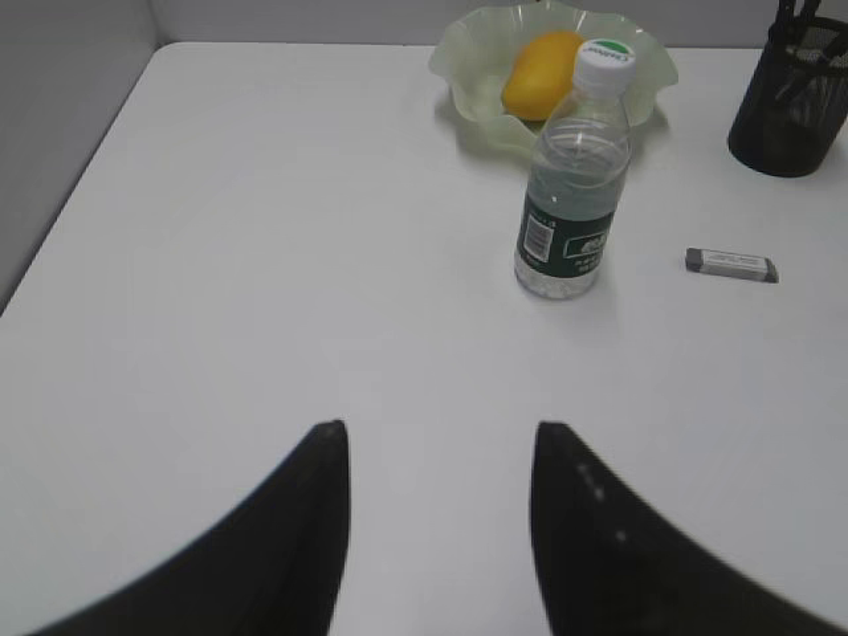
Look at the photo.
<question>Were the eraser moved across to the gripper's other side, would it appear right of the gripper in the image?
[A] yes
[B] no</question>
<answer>[B]</answer>
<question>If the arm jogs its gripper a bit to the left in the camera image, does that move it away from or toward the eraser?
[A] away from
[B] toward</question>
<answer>[A]</answer>
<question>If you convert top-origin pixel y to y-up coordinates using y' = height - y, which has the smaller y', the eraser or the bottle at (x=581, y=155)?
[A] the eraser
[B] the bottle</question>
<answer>[A]</answer>
